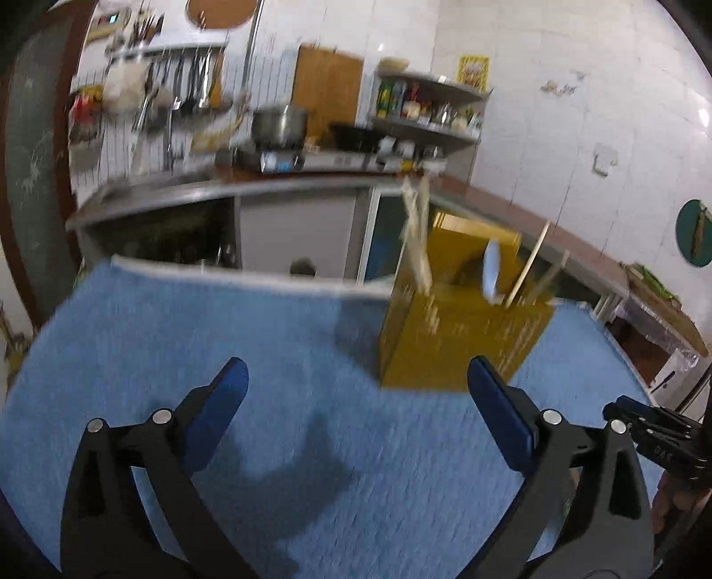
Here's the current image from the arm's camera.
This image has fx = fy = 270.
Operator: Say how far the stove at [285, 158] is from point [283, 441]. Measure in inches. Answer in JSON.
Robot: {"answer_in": 37.2}
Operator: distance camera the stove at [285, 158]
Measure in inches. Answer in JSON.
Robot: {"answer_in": 35.9}
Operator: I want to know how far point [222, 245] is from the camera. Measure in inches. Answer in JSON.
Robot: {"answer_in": 45.3}
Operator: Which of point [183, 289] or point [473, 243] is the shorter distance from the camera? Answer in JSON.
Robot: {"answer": "point [473, 243]"}
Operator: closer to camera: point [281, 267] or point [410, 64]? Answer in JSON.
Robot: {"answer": "point [281, 267]"}
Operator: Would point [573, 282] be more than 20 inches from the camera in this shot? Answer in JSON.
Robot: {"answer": true}
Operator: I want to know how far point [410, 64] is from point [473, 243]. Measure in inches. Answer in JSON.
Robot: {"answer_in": 76.9}
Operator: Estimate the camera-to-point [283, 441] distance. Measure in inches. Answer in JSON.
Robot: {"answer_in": 7.9}
